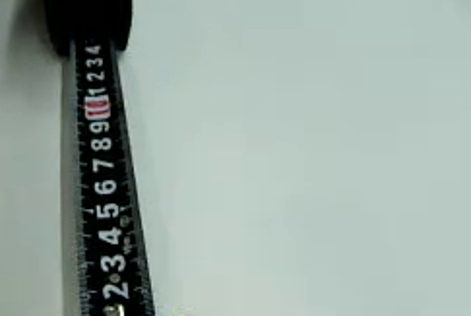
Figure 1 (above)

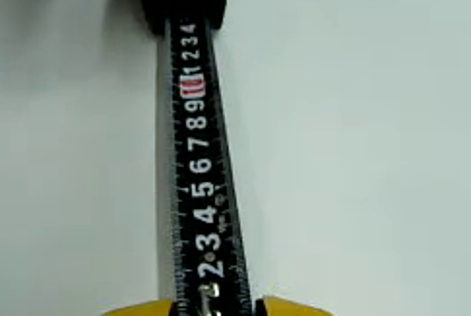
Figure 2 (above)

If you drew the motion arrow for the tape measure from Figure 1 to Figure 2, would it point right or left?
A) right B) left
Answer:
A
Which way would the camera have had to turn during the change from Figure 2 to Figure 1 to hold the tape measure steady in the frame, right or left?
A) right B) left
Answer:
B
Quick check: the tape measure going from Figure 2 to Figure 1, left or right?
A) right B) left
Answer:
B
